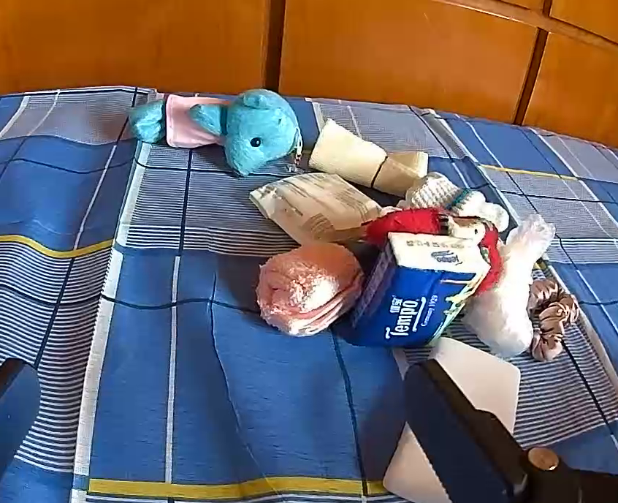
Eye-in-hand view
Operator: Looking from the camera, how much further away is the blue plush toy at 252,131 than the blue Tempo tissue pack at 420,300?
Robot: Looks like 12.6 centimeters.
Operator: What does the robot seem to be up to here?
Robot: Probably picking up or sorting small items
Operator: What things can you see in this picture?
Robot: A plush toy, a tissue pack, rolled cloths, a flat packet, a red knitted item, a white plastic bag, a scrunchie and a flat white object lie on a checked cloth.
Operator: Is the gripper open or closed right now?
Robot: Wide open
